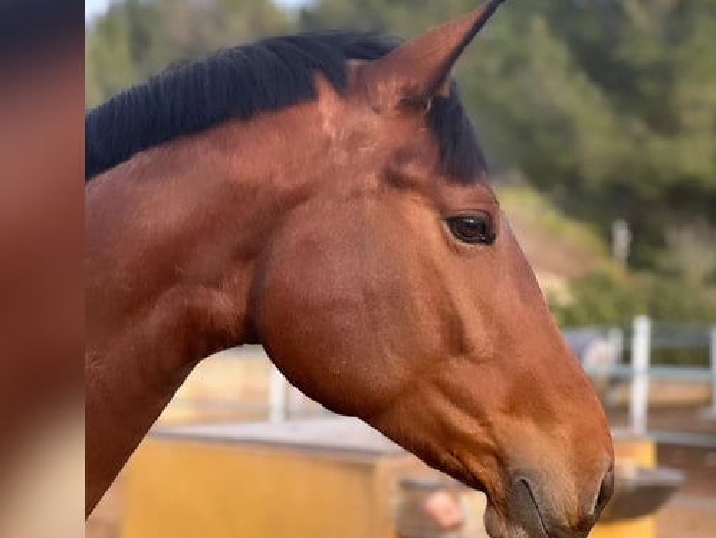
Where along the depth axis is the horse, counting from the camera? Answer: 1.92 m
